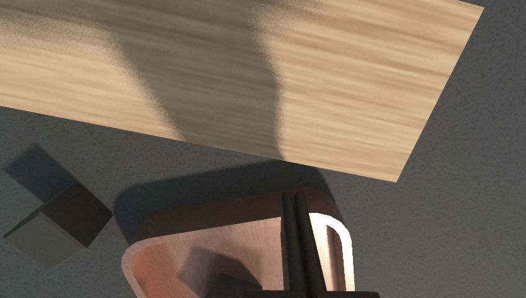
Left or right of the claw is the block at x=242, y=72? Answer: Left.
How far forward of the tool tip is the surface at x=93, y=246, along the tool axis? Give it in inches. Answer: 1.6 inches.
Determine whether the gripper is lined up with the surface at x=520, y=163 to a tolerance of 2 inches. Reply YES or NO. Answer: NO.
What lateral correction lines the TCP up with the surface at x=93, y=246? Give it in inches. Answer: Left: 4.7 inches.
